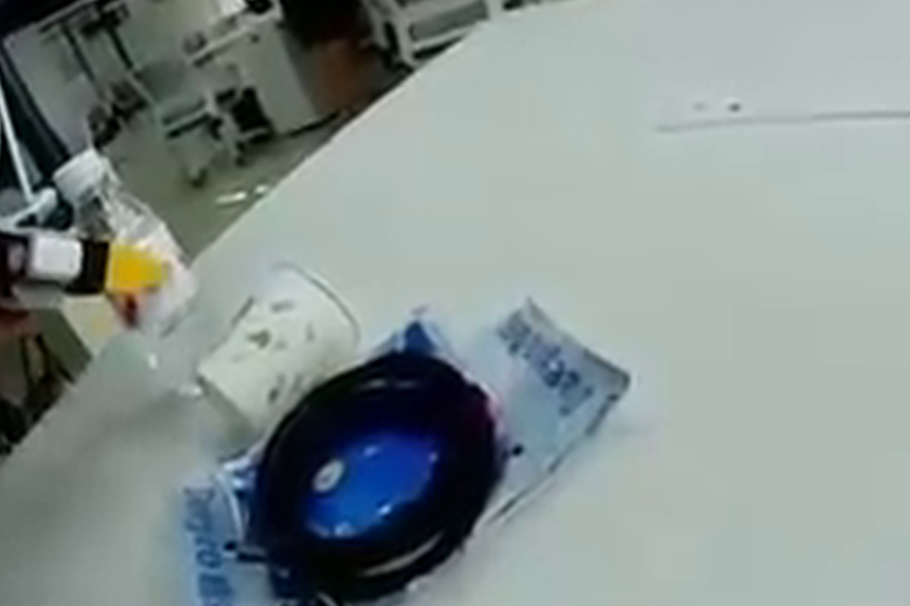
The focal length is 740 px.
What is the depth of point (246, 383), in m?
0.373
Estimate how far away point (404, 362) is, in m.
0.333
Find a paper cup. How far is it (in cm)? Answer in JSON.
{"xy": [292, 334], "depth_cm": 38.2}
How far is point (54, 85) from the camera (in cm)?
438.3
